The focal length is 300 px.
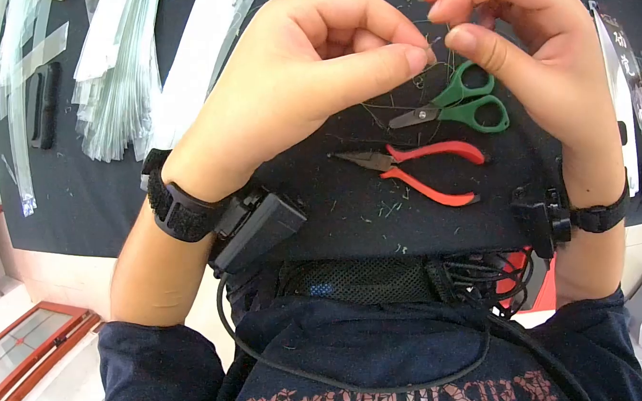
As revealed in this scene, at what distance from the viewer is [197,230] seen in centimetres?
16.9

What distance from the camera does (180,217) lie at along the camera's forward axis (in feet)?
0.51

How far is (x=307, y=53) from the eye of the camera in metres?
0.12

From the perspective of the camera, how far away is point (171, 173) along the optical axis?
0.15 metres

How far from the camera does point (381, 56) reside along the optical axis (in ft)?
0.36

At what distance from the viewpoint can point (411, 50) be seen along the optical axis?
0.12 metres

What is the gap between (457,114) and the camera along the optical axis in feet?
0.66

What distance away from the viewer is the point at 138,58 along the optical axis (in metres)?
0.20

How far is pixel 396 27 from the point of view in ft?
0.39
